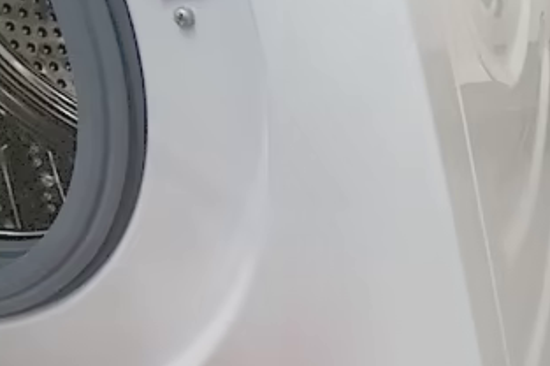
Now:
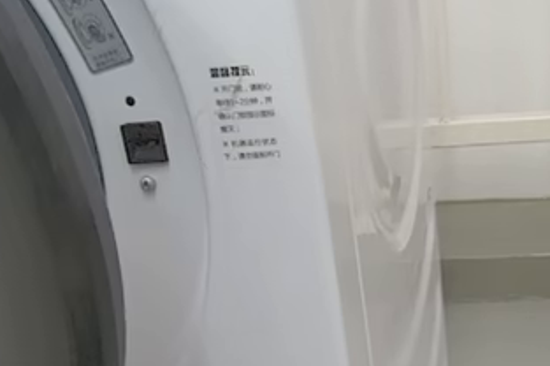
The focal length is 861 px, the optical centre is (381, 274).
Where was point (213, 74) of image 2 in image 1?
out of view
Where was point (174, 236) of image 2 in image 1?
[224, 86]
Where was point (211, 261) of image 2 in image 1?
[272, 114]
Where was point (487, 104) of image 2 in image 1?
out of view
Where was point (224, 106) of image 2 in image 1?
out of view
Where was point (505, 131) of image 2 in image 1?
out of view
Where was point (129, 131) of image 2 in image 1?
out of view
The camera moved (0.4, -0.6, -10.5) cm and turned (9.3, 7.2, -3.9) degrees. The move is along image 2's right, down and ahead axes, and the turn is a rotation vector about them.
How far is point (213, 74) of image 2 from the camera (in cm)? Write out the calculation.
Same point in image 1: out of view, so can't triangulate
Estimated depth ≈ 41.1 cm
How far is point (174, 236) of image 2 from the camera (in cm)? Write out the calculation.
Same point in image 1: (224, 86)
Lens distortion: small
Without the rotation = (224, 86) rotated by (-9.3, -7.2, 3.9) degrees = (123, 211)
Parallax in x = 123 - 174 = -51 px
Pixels from centre = 123 - 381 = -258 px
Depth = (focal length · move right - pixels from centre · move ahead) / parallax = (861 · 0.4 - (-258) · (-10.5)) / (-51) = (344.4 - 2709) / (-51) = -2364.6 / (-51) = 46.4 cm
